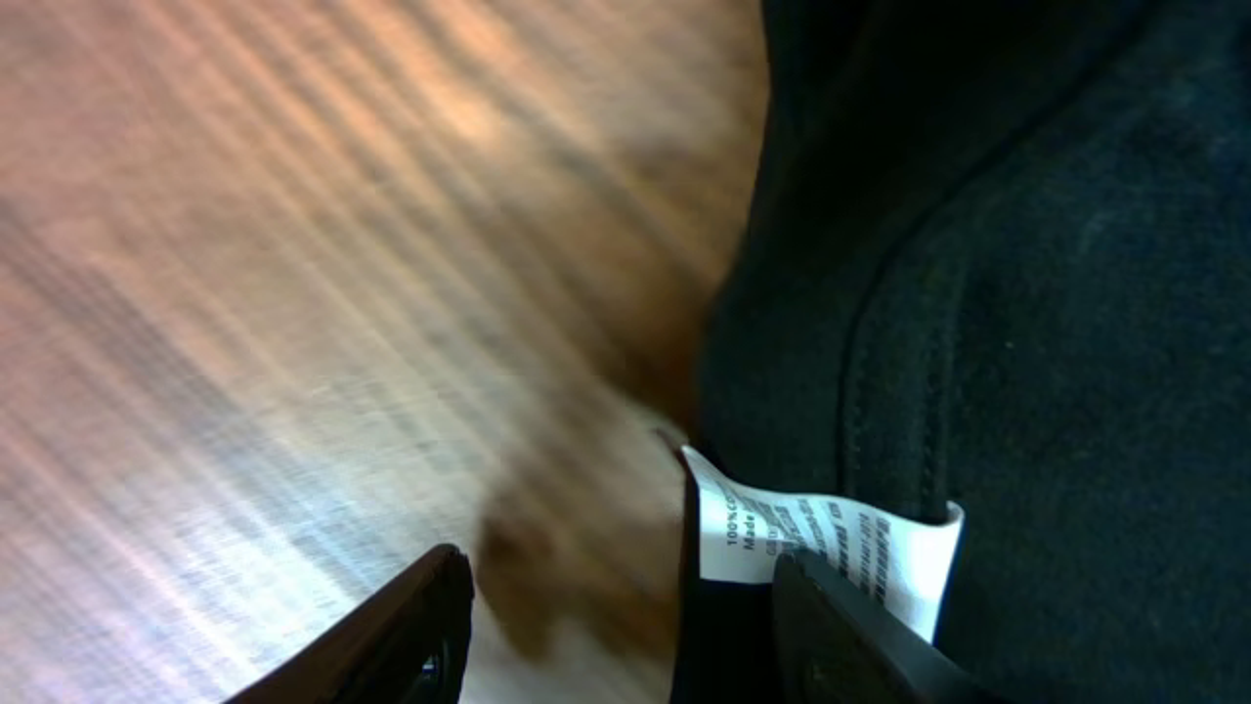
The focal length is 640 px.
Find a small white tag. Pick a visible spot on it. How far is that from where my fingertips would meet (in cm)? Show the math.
Where the fingertips would meet: at (618, 582), depth ≈ 9.5 cm
Small white tag: at (888, 550), depth ≈ 9.8 cm
Forward = object depth - fingertip depth = 9.8 - 9.5 = 0.3 cm
Right of the fingertips ≈ 4.2 cm
Down from the fingertips ≈ -0.4 cm
Distance = √(forward² + right² + down²) = √(0.3² + 4.2² + (-0.4)²) = 4.2 cm
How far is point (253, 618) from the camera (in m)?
0.103
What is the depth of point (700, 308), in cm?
10.3
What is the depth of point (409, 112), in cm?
10.0
